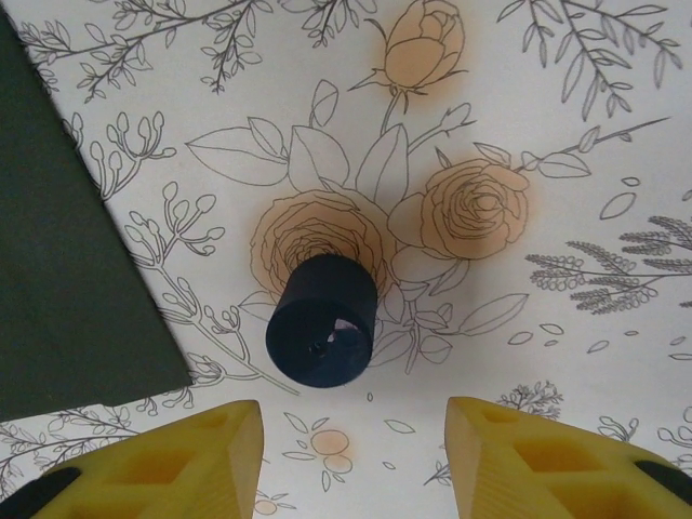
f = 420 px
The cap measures 2.3 centimetres across.
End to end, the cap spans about 3.3 centimetres.
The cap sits 9.4 centimetres from the camera.
